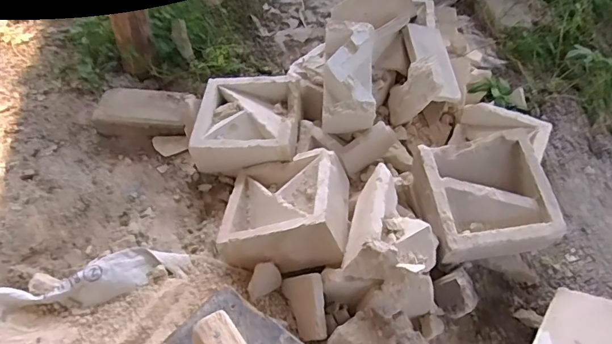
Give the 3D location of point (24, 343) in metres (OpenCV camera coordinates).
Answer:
(-0.435, 0.265, 0.699)

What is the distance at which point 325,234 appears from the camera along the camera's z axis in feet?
2.297

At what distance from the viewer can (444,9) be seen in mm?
1316

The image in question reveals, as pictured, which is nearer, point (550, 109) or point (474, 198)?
point (474, 198)

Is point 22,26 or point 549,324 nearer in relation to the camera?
point 549,324

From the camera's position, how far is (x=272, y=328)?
662mm

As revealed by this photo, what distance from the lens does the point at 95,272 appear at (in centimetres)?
75.1

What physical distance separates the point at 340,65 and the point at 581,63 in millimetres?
688

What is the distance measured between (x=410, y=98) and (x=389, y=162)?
0.145m

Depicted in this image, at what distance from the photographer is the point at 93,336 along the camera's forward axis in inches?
27.38

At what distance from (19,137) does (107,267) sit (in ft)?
1.467

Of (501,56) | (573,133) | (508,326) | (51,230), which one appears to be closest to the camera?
(508,326)

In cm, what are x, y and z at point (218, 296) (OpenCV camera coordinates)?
(-13.5, 19.3, 70.0)

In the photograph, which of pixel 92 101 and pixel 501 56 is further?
pixel 501 56

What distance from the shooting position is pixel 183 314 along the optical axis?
0.704 meters

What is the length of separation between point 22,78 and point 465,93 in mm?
1080

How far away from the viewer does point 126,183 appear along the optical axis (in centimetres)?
91.8

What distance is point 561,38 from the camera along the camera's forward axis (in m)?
1.186

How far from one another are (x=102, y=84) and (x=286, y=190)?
0.599 m

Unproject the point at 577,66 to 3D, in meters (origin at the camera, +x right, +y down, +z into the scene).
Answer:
(0.681, -0.266, 1.136)

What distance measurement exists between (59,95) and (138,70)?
0.203 meters

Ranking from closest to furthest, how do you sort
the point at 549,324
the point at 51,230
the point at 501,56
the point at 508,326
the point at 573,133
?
the point at 549,324 → the point at 508,326 → the point at 51,230 → the point at 573,133 → the point at 501,56

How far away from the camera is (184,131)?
0.951 metres
